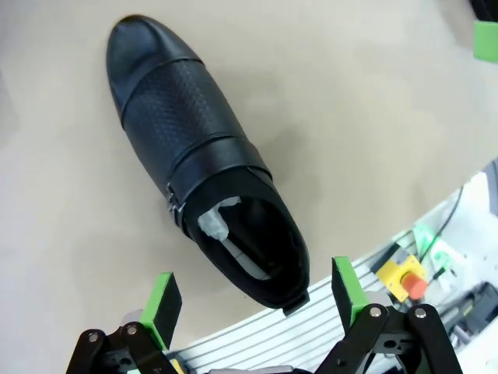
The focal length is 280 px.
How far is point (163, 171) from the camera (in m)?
0.194
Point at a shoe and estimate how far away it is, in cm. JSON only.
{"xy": [182, 128], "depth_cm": 18.6}
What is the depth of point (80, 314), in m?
0.283
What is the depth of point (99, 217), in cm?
25.7
